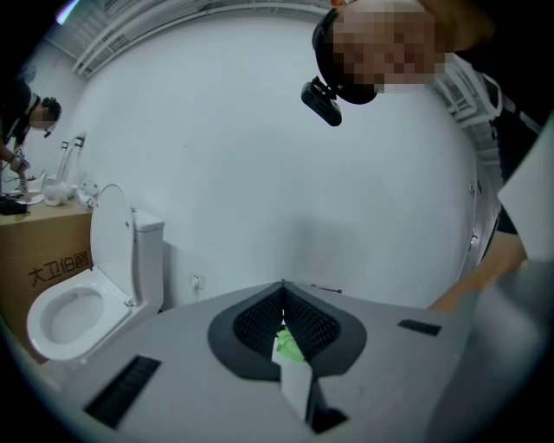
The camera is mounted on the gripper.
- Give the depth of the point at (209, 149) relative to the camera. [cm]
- approx. 48.4 cm
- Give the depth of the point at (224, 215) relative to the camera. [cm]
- approx. 51.4 cm
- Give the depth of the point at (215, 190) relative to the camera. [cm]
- approx. 50.3 cm
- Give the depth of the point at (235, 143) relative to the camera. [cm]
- approx. 48.5 cm
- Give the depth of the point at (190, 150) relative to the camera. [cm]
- approx. 48.1 cm
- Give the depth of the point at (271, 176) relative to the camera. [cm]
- approx. 50.4 cm
